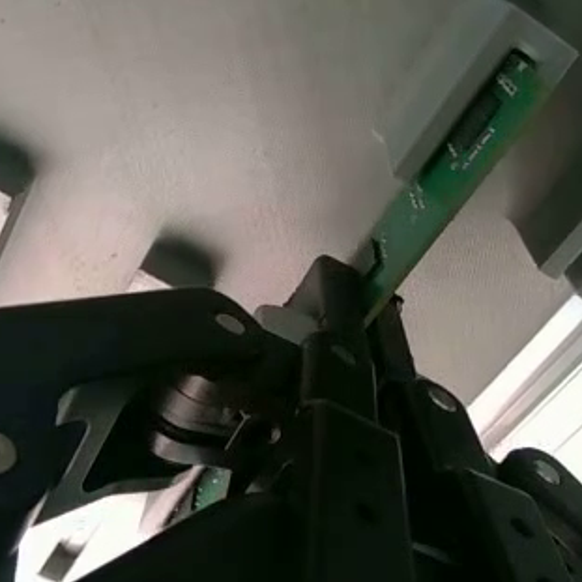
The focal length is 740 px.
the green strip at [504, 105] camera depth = 131 mm
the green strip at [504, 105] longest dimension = 51 mm
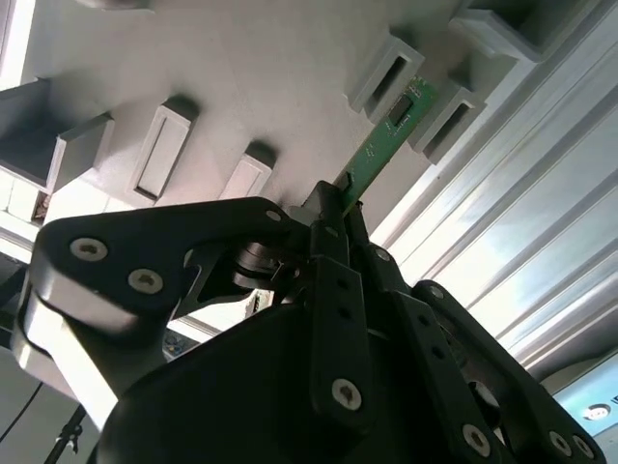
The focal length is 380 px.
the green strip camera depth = 142 mm
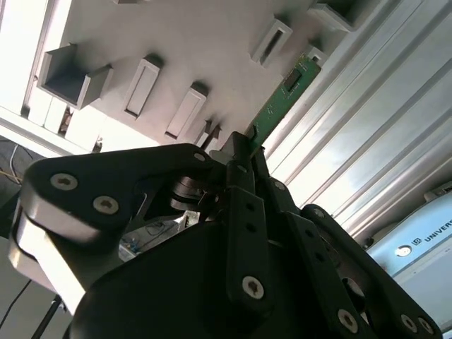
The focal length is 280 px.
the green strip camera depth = 144 mm
